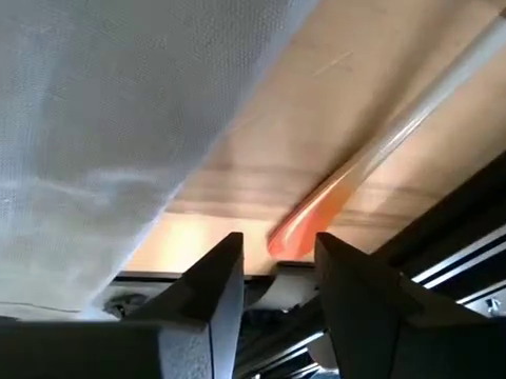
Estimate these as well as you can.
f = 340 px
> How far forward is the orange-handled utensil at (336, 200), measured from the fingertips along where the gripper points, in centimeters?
About 1.6 cm along the axis.
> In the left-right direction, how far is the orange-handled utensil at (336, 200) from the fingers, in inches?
Estimate: 0.8 in right.
